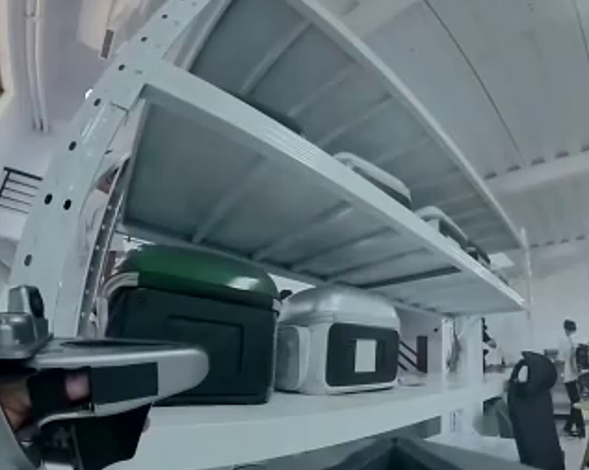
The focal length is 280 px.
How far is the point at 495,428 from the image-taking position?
123.7cm

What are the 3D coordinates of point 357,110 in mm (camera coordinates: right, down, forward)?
(177, -398, 876)

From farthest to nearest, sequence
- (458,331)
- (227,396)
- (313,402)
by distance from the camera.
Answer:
(458,331)
(313,402)
(227,396)

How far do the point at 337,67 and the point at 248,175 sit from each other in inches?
17.21

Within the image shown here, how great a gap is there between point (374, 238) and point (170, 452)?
0.650 m

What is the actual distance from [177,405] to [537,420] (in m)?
1.150

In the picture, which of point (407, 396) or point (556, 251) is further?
point (556, 251)

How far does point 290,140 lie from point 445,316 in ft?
5.657

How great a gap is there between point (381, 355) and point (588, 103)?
2.321 m

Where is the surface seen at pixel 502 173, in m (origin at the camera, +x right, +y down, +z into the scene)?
(1.908, -0.700, 2.230)

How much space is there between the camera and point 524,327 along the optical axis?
12.020ft

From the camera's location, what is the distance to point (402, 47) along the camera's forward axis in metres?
1.564

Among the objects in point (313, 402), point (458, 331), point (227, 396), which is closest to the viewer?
point (227, 396)

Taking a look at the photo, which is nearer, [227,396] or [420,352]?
[227,396]

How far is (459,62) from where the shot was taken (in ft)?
4.939

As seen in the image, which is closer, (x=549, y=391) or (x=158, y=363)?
(x=158, y=363)

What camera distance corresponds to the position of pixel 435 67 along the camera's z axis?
63.23 inches

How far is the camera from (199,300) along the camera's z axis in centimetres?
43.5

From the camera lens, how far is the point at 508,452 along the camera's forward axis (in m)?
0.846

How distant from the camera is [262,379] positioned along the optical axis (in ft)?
1.451

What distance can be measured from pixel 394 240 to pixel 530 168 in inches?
91.46

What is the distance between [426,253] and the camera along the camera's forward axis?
772mm

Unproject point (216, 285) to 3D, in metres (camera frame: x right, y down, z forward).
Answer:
(-0.124, 0.075, 0.457)
